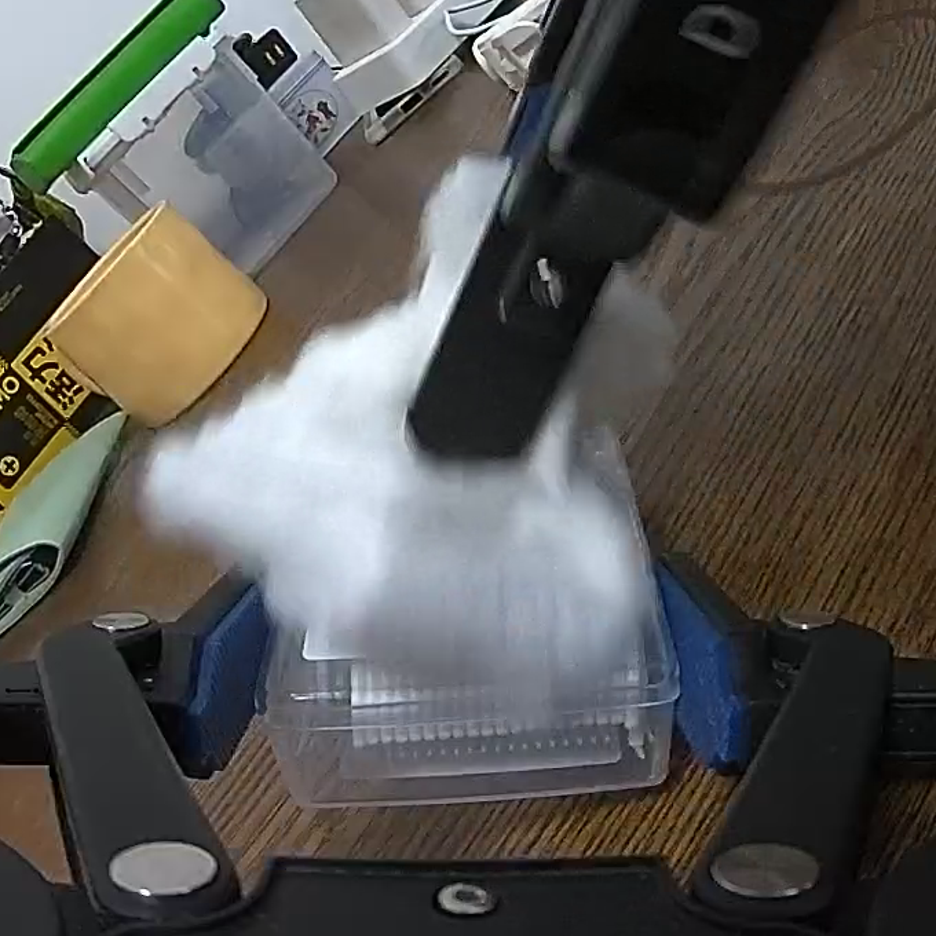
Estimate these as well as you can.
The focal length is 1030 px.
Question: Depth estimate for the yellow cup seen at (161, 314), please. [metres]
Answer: 0.481 m

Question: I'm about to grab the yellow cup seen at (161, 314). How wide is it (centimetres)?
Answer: 8.1 cm

